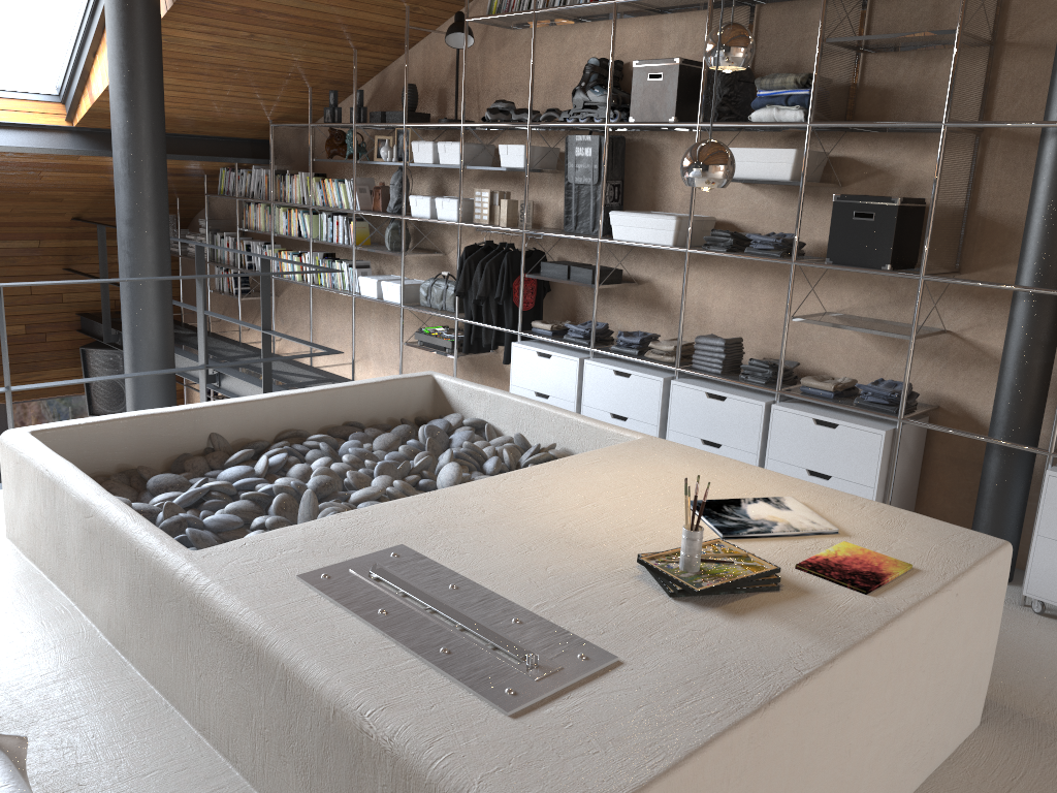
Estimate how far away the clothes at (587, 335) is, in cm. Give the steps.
Endpoints: (564, 336), (613, 336)
True size ≈ 27.3 cm
Size in the image = 613 - 564 = 49 px
Focal length ≈ 920 px
Distance from the camera = focal length · true size / size in the image = 920 · 27.3 / 49 = 512.6 cm
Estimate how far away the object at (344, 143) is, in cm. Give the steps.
Endpoints: (324, 144), (366, 144)
True size ≈ 29.5 cm
Size in the image = 366 - 324 = 42 px
Distance from the camera = focal length · true size / size in the image = 920 · 29.5 / 42 = 646.2 cm
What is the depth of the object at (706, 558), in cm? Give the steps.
Endpoints: (657, 559), (753, 559)
True size ≈ 23.3 cm
Size in the image = 753 - 657 = 96 px
Distance from the camera = focal length · true size / size in the image = 920 · 23.3 / 96 = 223.3 cm
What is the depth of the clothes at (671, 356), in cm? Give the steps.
Endpoints: (644, 355), (692, 359)
True size ≈ 24.6 cm
Size in the image = √((692 - 644)² + (359 - 355)²) = 48 px
Distance from the camera = focal length · true size / size in the image = 920 · 24.6 / 48 = 471.5 cm
